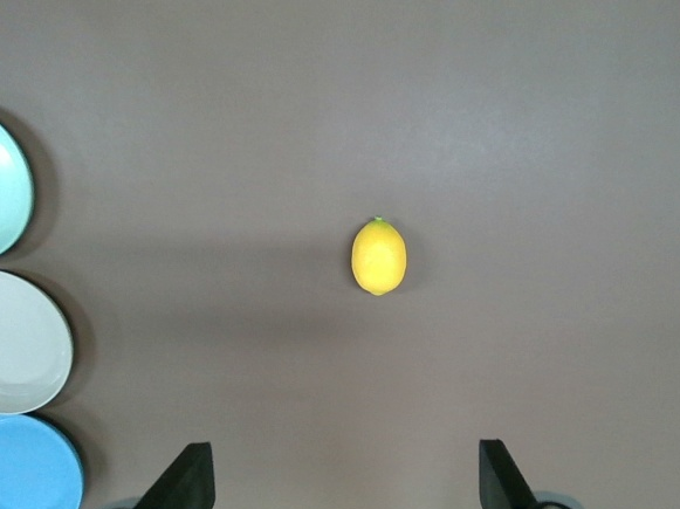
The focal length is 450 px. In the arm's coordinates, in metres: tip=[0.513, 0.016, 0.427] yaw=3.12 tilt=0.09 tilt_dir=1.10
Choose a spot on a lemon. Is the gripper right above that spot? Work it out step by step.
Lemon: at (378, 252)
Spot straight below the gripper: (376, 276)
Offset right in the image ≈ 0.002 m
Offset up in the image ≈ 0.027 m
Image right, in the arm's axes = (cos(yaw), sin(yaw)) = (cos(3.12), sin(3.12)) = (-1.000, 0.022)
Image up, in the arm's axes = (-sin(yaw), cos(yaw)) = (-0.022, -1.000)
Move = offset right × image right + offset up × image up = 0.002 × (-1.000, 0.022) + 0.027 × (-0.022, -1.000) = (-0.003, -0.027) m
New position = tip + move = (0.513, 0.016) + (-0.003, -0.027) = (0.510, -0.011) m
Length of the move = √((-0.003)² + (-0.027)²) = 0.027 m
Lined up (within 0.02 m)? 0.027 ≥ 0.02, so no
